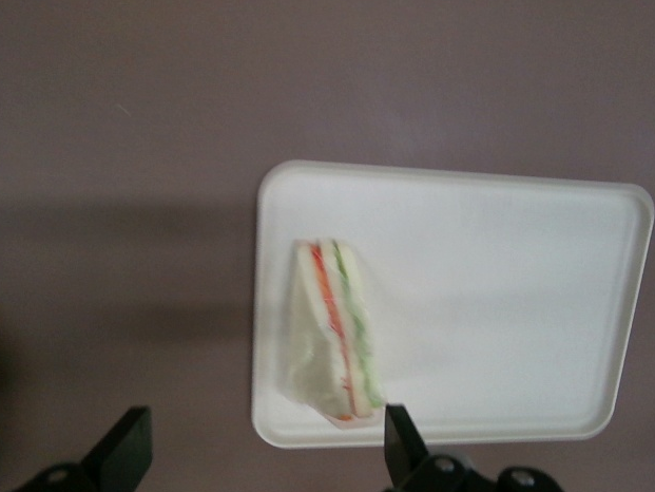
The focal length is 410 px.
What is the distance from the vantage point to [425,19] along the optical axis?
13.53 inches

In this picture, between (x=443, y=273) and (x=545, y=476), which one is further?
(x=443, y=273)

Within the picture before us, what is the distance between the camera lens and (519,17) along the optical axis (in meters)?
0.35

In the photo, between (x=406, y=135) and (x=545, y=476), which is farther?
(x=406, y=135)

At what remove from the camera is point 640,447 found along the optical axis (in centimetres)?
45.1

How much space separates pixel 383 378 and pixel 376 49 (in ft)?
0.98

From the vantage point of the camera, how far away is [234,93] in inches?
13.16

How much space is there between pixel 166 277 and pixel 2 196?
140 mm

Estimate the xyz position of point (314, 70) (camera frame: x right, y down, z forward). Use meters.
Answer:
(-0.011, -0.146, 0.339)

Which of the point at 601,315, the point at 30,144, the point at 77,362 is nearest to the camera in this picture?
the point at 30,144

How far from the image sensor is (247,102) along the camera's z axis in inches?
13.26

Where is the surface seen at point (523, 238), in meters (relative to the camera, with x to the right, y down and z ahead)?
(0.187, -0.007, 0.389)

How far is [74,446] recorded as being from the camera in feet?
1.21

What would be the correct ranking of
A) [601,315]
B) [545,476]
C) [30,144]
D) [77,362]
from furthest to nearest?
[601,315] → [77,362] → [30,144] → [545,476]

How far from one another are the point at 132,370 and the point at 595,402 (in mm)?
469

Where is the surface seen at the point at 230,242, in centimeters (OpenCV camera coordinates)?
(-8.4, -0.3, 35.5)

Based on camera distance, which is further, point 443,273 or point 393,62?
point 443,273

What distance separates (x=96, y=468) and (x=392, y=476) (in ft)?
0.29

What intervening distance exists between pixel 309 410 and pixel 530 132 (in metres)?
0.33

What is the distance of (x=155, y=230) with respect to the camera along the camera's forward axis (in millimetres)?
345

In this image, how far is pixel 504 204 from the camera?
38.1 centimetres

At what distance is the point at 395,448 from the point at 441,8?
1.144 feet

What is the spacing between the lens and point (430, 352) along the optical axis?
0.40 metres
